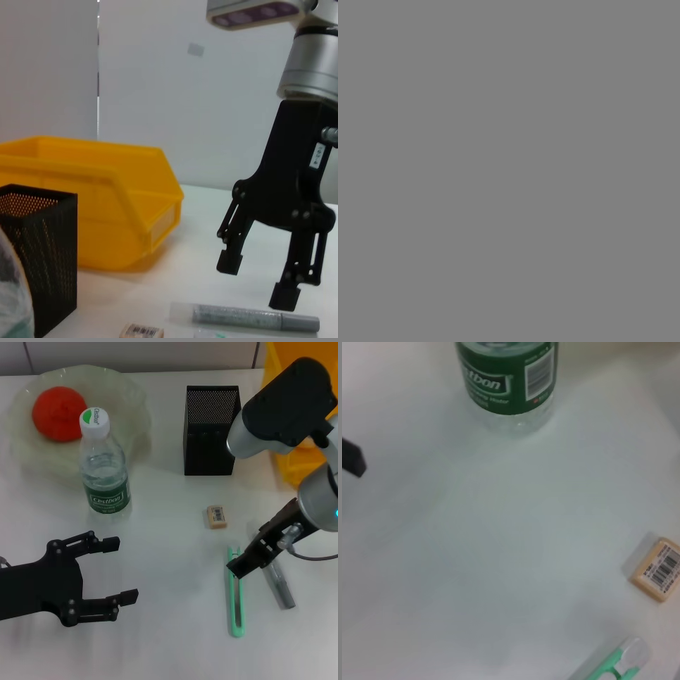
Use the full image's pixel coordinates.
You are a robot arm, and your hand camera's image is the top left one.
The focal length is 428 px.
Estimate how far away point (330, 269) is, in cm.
49.9
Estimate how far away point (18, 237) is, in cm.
30.9
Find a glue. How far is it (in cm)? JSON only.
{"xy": [243, 318], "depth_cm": 36.8}
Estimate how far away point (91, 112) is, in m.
0.860
